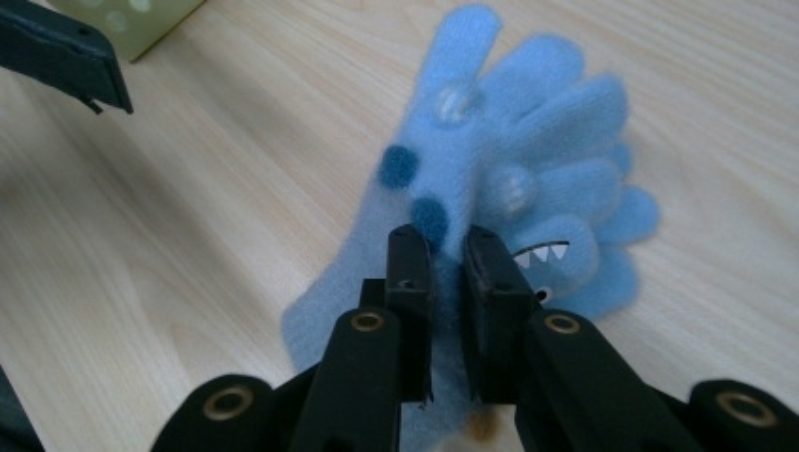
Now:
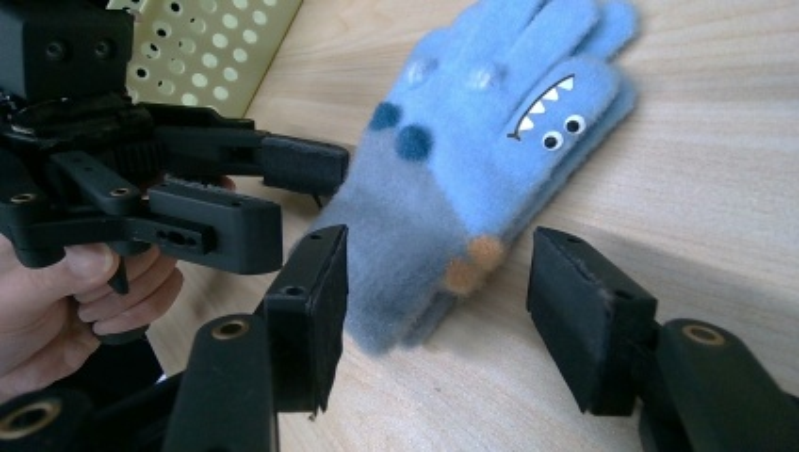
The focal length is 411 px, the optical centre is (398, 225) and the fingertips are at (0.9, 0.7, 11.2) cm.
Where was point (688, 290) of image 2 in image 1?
out of view
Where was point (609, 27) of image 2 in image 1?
[633, 219]
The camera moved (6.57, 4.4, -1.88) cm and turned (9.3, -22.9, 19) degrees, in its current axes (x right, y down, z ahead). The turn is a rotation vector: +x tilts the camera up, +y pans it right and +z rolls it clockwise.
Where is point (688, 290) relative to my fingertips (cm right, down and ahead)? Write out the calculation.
Same point in image 1: out of view, so can't triangulate
Depth by eye: about 9.5 cm
Right of the camera = (x - centre x) * depth / focal length = (688 - 398) * 9.5 / 411 = 6.7 cm
Down from the camera = (y - centre y) * depth / focal length = (290 - 225) * 9.5 / 411 = 1.5 cm
Offset = (right, down, depth) - fingertips = (6.7, 1.5, 9.5) - (0.9, 0.7, 11.2) = (5.8, 0.8, -1.7) cm
Is that point where the fingertips would close? no
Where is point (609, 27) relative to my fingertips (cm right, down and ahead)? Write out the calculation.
Same point in image 1: (633, 219)
Lens distortion: small
With the camera's turn undone = (633, 219) rotated by (-9.3, 22.9, -19) degrees = (918, 154)
Disparity in x = 918 - 609 = 309 px
Pixels from centre = 918 - 398 = 520 px
Depth = (focal length * move right - pixels from centre * move ahead) / disparity = (411 * 6.57 - 520 * (-1.88)) / 309 = (2700.27 - (-977.6)) / 309 = 3677.87 / 309 = 11.9 cm
Right of the camera = (x - centre x) * depth / focal length = (609 - 398) * 11.9 / 411 = 6.1 cm
Down from the camera = (y - centre y) * depth / focal length = (27 - 225) * 11.9 / 411 = -5.7 cm
Offset = (right, down, depth) - fingertips = (6.1, -5.7, 11.9) - (0.9, 0.7, 11.2) = (5.2, -6.4, 0.7) cm
Is that point where the fingertips would close? no
